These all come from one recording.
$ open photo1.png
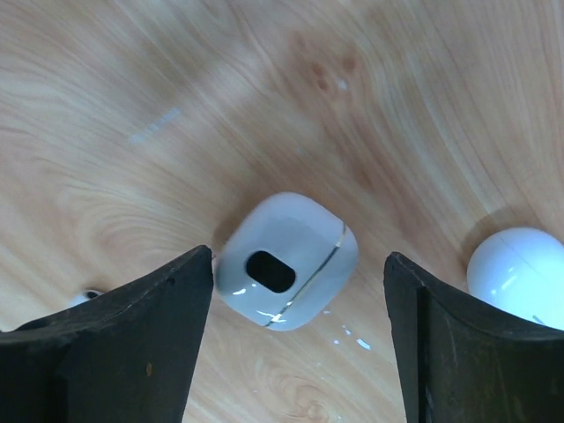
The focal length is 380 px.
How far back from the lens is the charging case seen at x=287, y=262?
133 millimetres

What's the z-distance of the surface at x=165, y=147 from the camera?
144 millimetres

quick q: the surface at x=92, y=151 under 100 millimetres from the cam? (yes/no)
no

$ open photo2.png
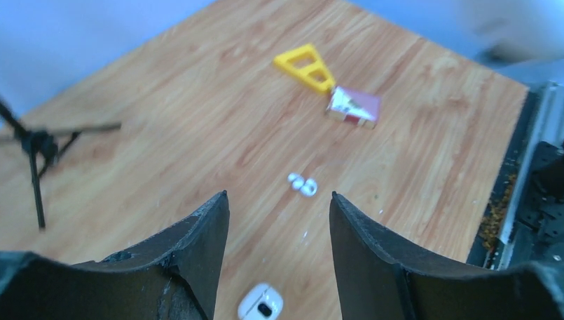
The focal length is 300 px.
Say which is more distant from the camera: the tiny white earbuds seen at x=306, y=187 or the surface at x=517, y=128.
the surface at x=517, y=128

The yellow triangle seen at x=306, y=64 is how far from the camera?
631 millimetres

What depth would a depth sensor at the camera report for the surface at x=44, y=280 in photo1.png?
168 millimetres

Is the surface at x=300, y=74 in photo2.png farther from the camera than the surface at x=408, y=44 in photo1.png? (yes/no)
yes

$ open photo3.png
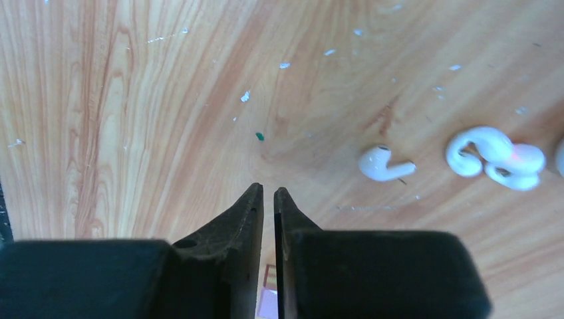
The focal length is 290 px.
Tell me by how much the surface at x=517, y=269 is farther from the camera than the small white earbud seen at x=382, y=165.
53 millimetres

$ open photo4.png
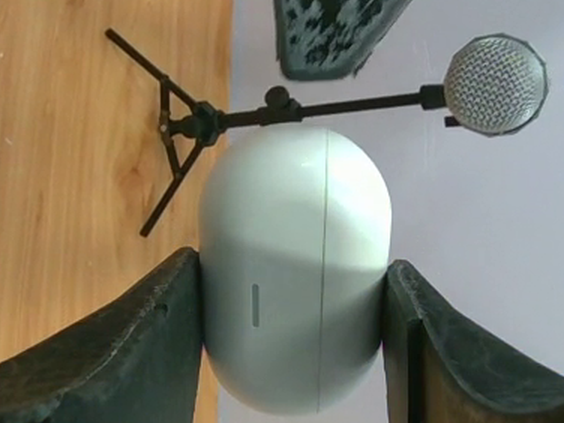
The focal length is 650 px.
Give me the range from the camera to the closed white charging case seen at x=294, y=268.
124 millimetres

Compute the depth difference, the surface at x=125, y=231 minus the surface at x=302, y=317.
473 millimetres

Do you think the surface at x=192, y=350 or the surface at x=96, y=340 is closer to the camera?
the surface at x=96, y=340

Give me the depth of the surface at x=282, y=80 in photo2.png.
604 millimetres

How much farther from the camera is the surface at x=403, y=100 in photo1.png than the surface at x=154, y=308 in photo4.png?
22 millimetres

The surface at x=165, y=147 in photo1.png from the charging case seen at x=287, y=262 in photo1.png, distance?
62 millimetres

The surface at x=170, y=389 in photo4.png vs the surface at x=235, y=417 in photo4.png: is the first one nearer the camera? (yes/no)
yes

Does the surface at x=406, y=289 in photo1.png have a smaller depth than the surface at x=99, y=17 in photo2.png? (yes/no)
yes

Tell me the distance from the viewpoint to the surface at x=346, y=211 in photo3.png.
192 millimetres

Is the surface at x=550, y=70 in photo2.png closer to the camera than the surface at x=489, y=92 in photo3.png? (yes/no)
no

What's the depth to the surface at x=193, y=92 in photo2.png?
565 millimetres

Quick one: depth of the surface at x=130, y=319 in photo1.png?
85 millimetres

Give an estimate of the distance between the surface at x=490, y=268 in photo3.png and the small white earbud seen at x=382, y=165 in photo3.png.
140 millimetres

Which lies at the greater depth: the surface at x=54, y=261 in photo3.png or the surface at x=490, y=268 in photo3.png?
the surface at x=490, y=268 in photo3.png

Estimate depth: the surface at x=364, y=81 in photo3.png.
133 millimetres

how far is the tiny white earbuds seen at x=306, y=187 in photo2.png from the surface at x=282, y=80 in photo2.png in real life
244 millimetres

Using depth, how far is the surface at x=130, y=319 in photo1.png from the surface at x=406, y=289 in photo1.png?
72 millimetres

